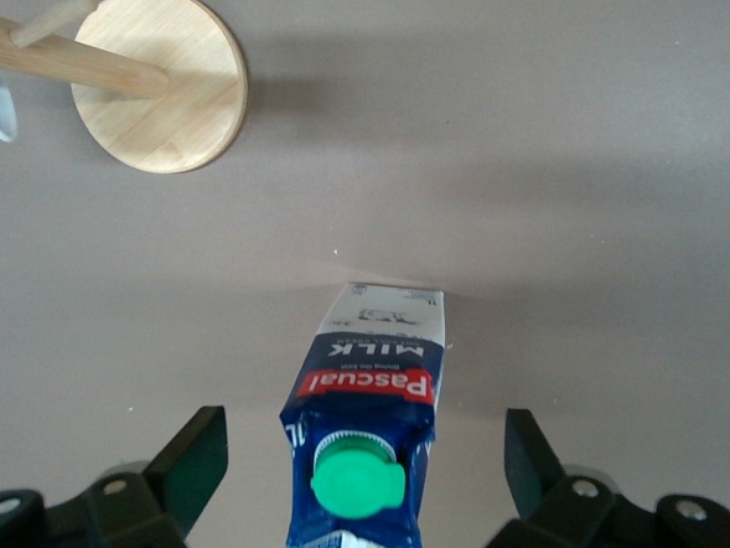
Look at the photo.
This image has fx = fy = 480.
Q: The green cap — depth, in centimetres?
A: About 18.2 cm.
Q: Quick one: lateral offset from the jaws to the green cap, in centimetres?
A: 0.4 cm left.
